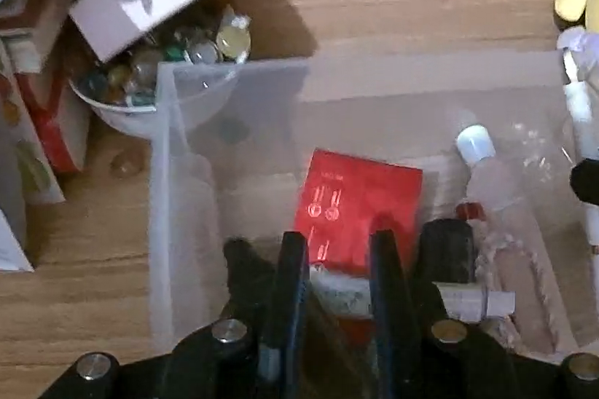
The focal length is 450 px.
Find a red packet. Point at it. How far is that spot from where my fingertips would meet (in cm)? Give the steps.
Where the fingertips would meet: pixel (340, 252), depth ≈ 13.1 cm
Red packet: pixel (350, 199), depth ≈ 20.8 cm
Forward = object depth - fingertip depth = 20.8 - 13.1 = 7.7 cm
Right of the fingertips ≈ 0.5 cm
Down from the fingertips ≈ -0.5 cm
Distance = √(forward² + right² + down²) = √(7.7² + 0.5² + (-0.5)²) = 7.7 cm
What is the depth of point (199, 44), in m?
0.229
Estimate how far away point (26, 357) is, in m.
0.153
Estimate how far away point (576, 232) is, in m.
0.239
